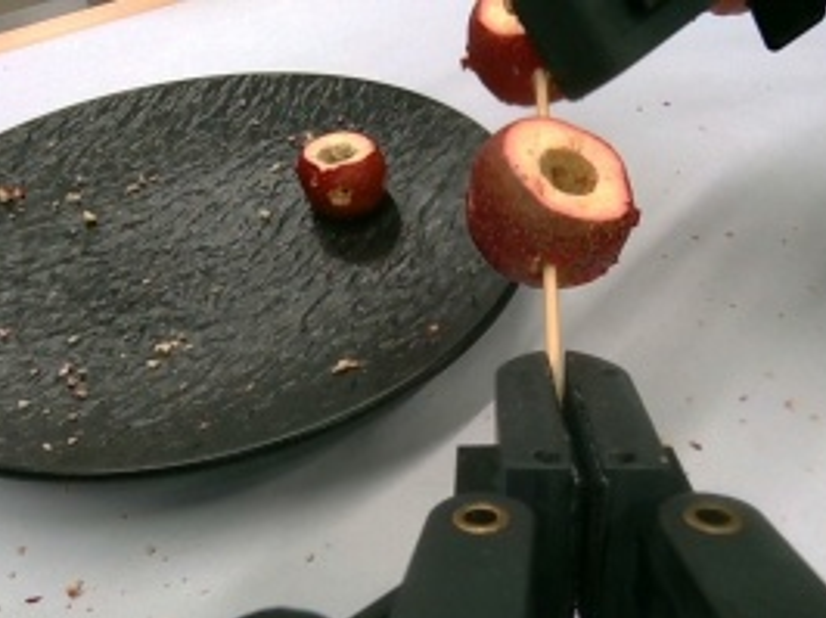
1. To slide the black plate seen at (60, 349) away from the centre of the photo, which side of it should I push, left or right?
right
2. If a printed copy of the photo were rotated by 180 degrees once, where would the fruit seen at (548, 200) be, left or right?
left
